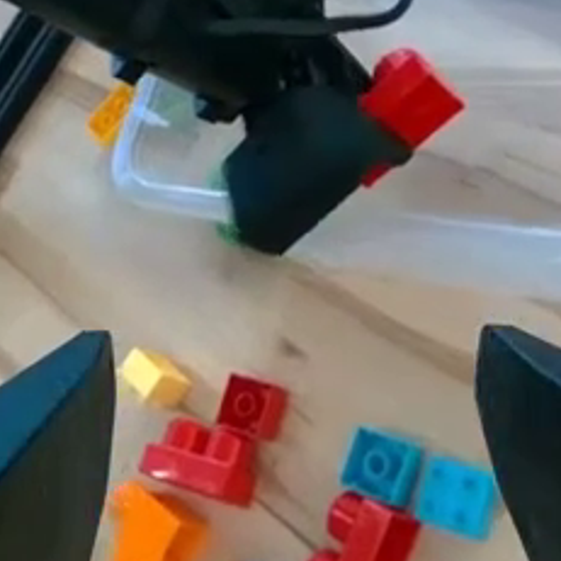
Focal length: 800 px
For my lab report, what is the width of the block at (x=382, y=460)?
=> 3.7cm
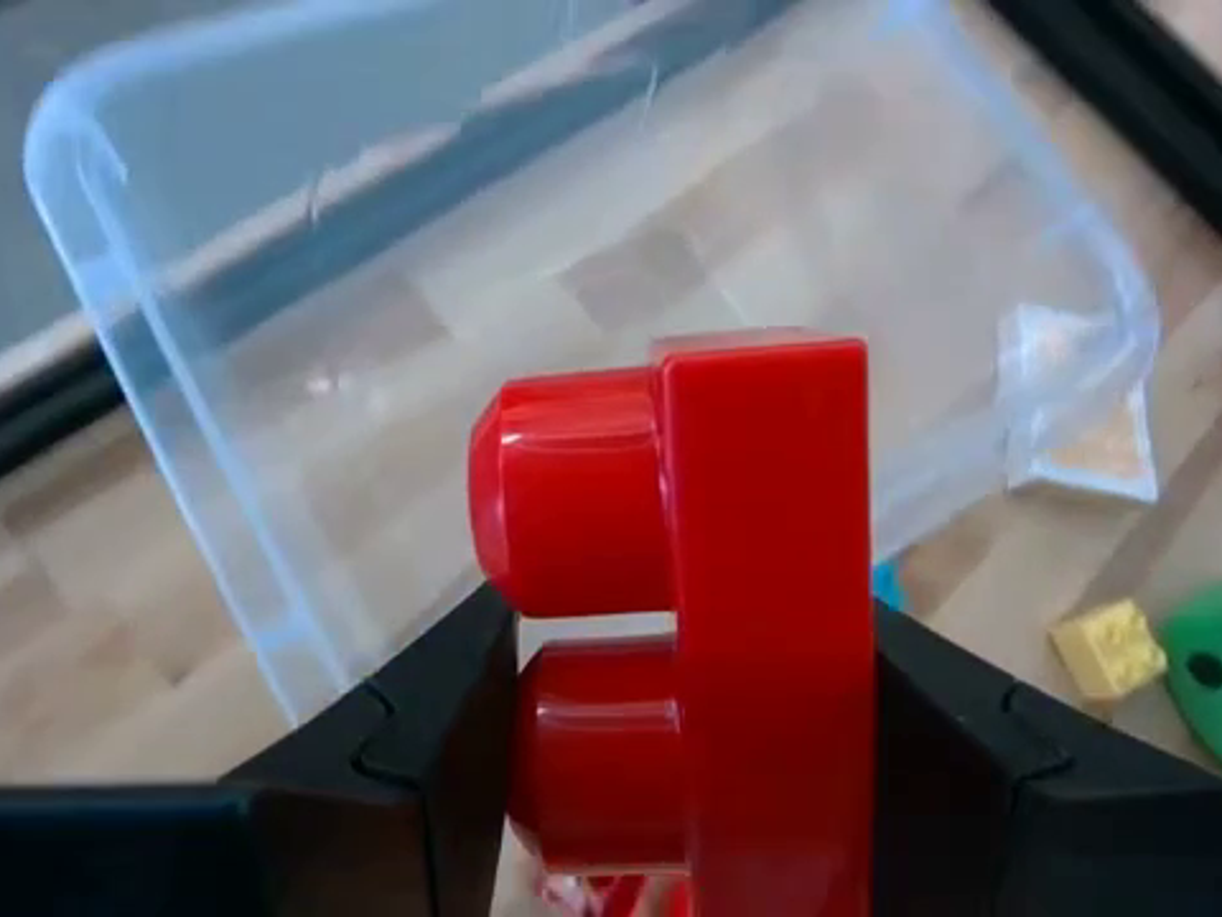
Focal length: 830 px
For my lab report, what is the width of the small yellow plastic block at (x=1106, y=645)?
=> 3.8cm
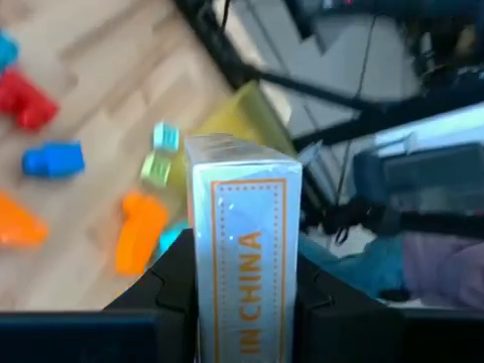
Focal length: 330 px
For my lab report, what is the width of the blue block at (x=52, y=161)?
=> 3.7cm
